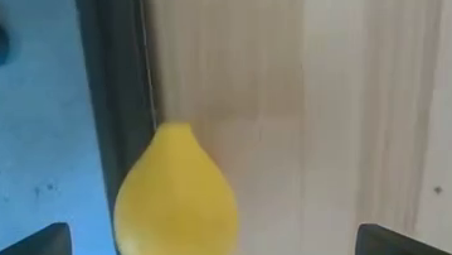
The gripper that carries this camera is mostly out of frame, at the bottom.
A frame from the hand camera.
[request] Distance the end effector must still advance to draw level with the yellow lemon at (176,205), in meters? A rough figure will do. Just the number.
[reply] 0.03
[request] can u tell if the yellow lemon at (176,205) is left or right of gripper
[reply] left
